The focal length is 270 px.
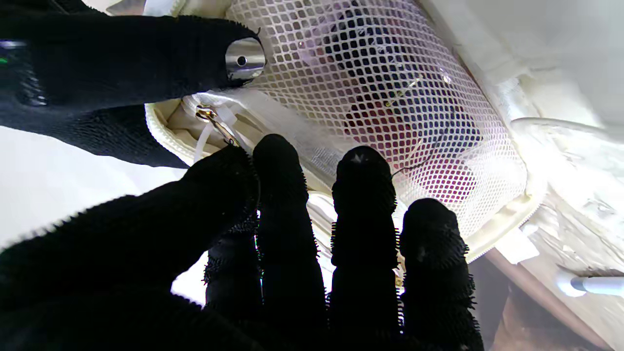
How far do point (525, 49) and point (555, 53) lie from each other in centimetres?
1.1

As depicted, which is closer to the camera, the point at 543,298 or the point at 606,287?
the point at 606,287

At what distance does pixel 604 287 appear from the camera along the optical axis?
220 millimetres

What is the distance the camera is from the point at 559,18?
8.4 cm

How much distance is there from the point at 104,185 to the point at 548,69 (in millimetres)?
691

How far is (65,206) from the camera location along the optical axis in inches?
21.63

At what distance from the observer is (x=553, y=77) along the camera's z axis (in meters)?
0.106

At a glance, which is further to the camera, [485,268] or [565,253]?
[485,268]

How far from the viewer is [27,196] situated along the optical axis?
1.801 ft

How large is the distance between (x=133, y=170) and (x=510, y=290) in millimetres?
780

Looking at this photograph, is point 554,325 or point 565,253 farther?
point 554,325

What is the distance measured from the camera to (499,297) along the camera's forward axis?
49.2 cm

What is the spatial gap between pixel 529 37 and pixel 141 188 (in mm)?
625

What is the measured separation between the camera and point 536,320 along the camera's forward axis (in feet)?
1.589

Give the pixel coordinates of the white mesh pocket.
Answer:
(390,98)

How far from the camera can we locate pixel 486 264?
498mm

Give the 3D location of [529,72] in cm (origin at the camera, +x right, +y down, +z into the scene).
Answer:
(9.6, -4.8, 11.2)

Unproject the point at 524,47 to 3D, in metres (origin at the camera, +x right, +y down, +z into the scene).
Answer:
(0.087, -0.054, 0.103)
